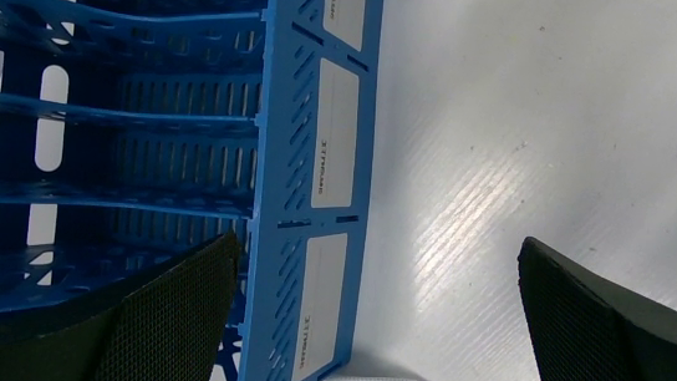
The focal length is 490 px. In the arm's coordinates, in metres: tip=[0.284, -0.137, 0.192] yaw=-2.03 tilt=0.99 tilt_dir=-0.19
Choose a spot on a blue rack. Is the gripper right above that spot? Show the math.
Blue rack: pixel (210, 36)
Where the gripper would land: (494, 227)
Error right in the picture ≈ -0.144 m
Error up in the picture ≈ 0.111 m
Picture right, in the arm's axes = (cos(yaw), sin(yaw)) = (cos(-2.03), sin(-2.03)) = (-0.443, -0.896)
Picture up, in the arm's axes = (-sin(yaw), cos(yaw)) = (0.896, -0.443)
Move = error right × picture right + error up × picture up = -0.144 × (-0.443, -0.896) + 0.111 × (0.896, -0.443) = (0.163, 0.080) m
Goal = tip + move = (0.284, -0.137) + (0.163, 0.080) = (0.447, -0.057) m
Distance to move = √(0.163² + 0.080²) = 0.182 m
Lined up (within 0.02 m)? 0.182 ≥ 0.02, so no
